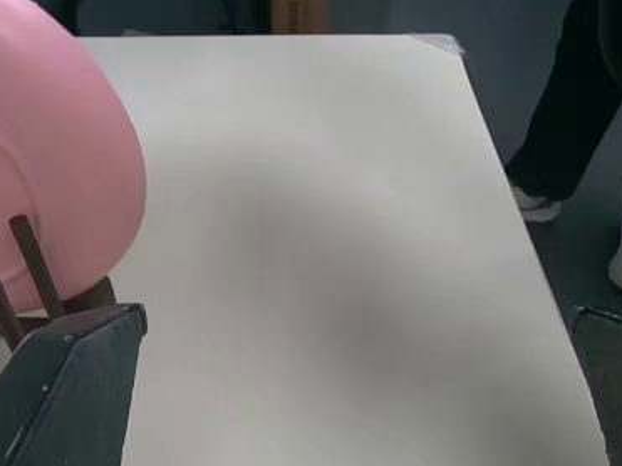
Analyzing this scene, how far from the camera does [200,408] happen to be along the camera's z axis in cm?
29.7

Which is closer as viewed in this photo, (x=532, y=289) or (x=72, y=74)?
(x=72, y=74)

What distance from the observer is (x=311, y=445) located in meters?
0.283

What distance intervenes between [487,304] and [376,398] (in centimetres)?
8.5

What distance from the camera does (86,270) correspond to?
0.288 metres

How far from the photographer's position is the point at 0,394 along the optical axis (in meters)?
0.068

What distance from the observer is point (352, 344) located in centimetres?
32.6

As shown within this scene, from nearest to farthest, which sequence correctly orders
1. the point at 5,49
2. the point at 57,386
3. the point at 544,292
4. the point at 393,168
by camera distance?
1. the point at 57,386
2. the point at 5,49
3. the point at 544,292
4. the point at 393,168

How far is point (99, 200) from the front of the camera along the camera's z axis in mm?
263

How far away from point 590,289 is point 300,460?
4.110ft

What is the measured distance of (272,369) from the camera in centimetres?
31.4

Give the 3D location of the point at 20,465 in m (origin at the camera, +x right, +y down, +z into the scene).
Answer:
(-0.027, 0.022, 0.061)

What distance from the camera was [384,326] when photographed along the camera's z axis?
335 millimetres

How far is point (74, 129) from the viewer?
242 millimetres

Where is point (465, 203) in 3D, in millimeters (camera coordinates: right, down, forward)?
(94, -18, 410)

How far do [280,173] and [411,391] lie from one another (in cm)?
18.5

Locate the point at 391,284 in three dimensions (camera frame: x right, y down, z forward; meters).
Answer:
(0.043, 0.028, 0.358)

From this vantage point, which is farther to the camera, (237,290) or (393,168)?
(393,168)

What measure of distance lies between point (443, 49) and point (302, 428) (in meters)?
0.386

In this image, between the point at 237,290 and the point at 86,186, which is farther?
the point at 237,290

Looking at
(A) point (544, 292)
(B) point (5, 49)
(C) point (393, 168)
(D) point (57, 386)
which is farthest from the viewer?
(C) point (393, 168)

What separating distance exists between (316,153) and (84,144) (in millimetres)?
225
